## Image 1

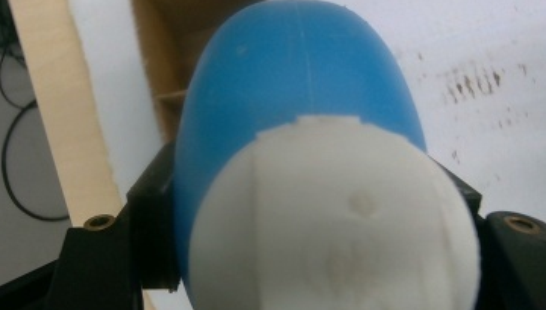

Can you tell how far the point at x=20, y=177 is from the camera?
Its depth is about 108.7 cm.
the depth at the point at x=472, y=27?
About 40.3 cm from the camera.
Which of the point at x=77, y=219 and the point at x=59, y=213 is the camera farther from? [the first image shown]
That would be the point at x=59, y=213.
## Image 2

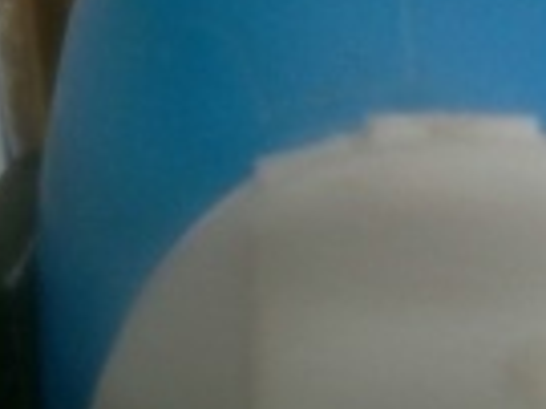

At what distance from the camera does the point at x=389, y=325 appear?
Roughly 6.0 cm.
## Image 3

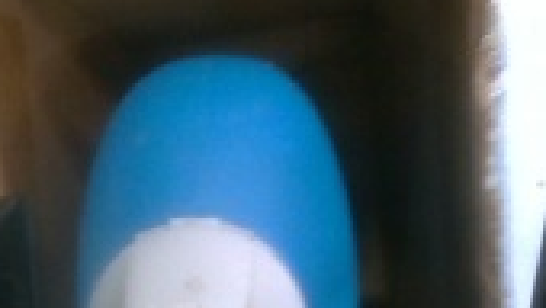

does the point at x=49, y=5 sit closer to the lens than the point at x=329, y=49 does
Yes
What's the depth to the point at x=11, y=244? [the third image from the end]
Roughly 110.5 cm from the viewpoint.
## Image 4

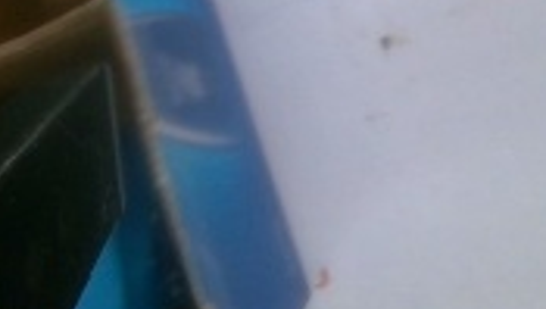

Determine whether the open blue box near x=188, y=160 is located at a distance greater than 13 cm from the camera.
Yes
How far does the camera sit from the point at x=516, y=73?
About 35.7 cm.
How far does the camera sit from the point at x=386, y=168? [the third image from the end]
6.5 cm from the camera.
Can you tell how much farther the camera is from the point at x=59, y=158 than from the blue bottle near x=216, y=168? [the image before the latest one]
The point at x=59, y=158 sits 5.4 cm further back.
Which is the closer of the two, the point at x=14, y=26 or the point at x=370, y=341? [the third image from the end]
Looks like the point at x=370, y=341.
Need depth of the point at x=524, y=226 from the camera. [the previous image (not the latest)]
Looks like 28.7 cm.
